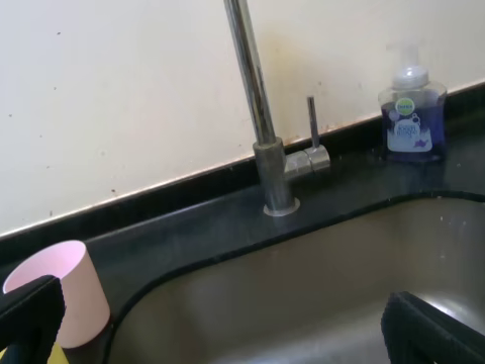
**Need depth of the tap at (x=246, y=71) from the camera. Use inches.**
14.0 in.

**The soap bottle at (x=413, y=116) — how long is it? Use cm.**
14.4 cm.

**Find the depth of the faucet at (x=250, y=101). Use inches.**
14.6 in.

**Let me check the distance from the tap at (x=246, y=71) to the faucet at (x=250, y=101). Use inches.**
1.3 in.

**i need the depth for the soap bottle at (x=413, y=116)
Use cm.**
41.0 cm.

